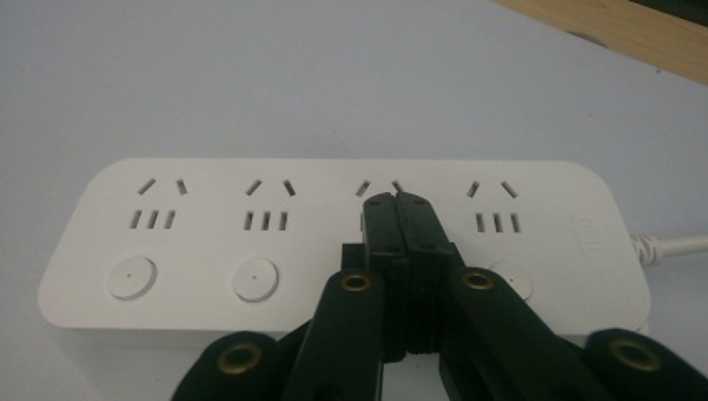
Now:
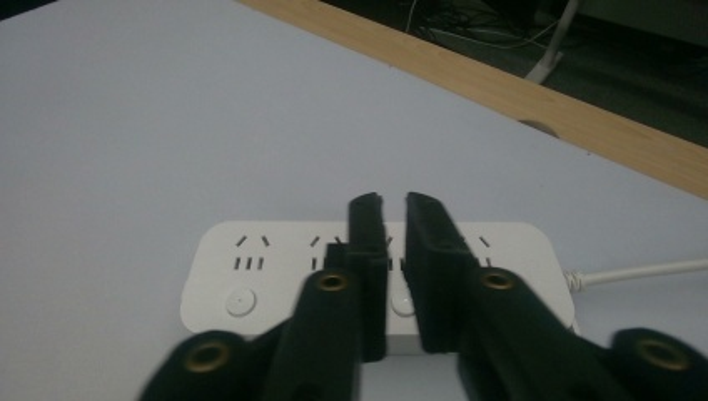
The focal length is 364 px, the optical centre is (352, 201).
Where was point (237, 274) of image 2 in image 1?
[134, 236]
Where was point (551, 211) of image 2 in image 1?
[604, 149]
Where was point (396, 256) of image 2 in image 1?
hidden
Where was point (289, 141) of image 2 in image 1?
[246, 56]
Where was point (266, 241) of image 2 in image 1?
[182, 187]
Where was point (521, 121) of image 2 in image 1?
[563, 31]
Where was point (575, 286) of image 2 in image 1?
[646, 258]
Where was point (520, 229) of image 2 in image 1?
[564, 172]
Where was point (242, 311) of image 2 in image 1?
[133, 292]
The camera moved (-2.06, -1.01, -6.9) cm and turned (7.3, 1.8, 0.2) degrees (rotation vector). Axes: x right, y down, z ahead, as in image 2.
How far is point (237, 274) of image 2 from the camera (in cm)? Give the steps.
Same point in image 1: (134, 236)
Lens distortion: small
With the camera's turn undone = (134, 236) rotated by (-7.3, -1.8, -0.2) degrees = (114, 286)
Shift in x = 114 − 237 = -123 px
Pixels from centre = 114 − 352 = -238 px
Depth = (focal length × move right − pixels from centre × move ahead) ÷ shift = (364 × (-2.06) − (-238) × (-6.9)) ÷ (-123) = (-749.84 − 1642.2) ÷ (-123) = -2392.04 ÷ (-123) = 19.4 cm
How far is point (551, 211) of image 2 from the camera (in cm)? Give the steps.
Same point in image 1: (604, 149)
Lens distortion: small
With the camera's turn undone = (604, 149) rotated by (-7.3, -1.8, -0.2) degrees = (585, 195)
Shift in x = 585 − 551 = 34 px
Pixels from centre = 585 − 352 = 233 px
Depth = (focal length × move right − pixels from centre × move ahead) ÷ shift = (364 × (-2.06) − 233 × (-6.9)) ÷ 34 = (-749.84 − (-1607.7)) ÷ 34 = 857.86 ÷ 34 = 25.2 cm
